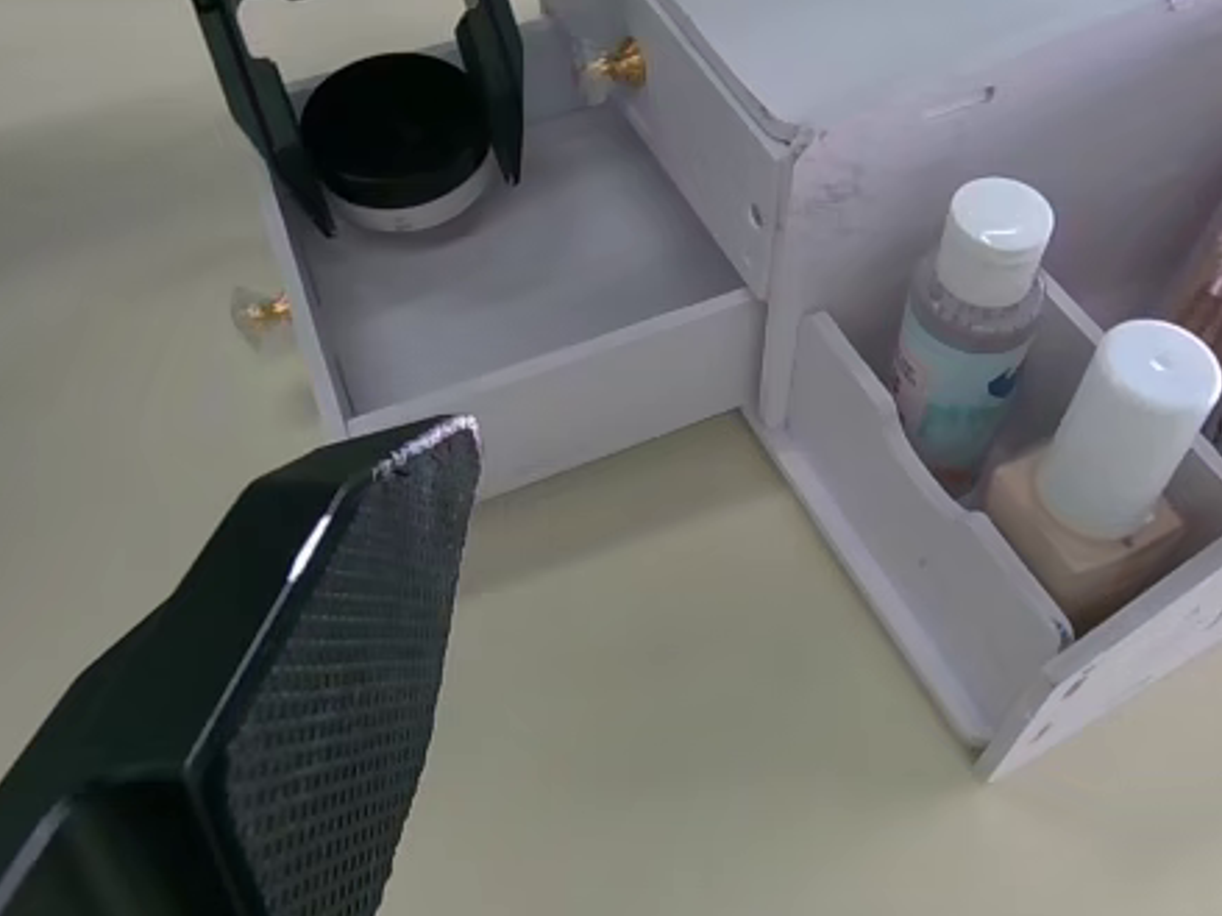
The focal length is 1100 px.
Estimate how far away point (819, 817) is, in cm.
26.2
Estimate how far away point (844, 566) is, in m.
0.298
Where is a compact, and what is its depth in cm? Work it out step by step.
Pixel: (393, 126)
Endpoints: (313, 164), (486, 120)
Apparent size = √((486 - 313)² + (164 - 120)²) = 179 px
Real size ≈ 5.2 cm
Depth = focal length · real size / apparent size = 1100 · 5.2 / 179 = 32.0 cm
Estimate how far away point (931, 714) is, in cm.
28.3
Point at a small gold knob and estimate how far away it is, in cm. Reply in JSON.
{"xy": [622, 65], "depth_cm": 29.5}
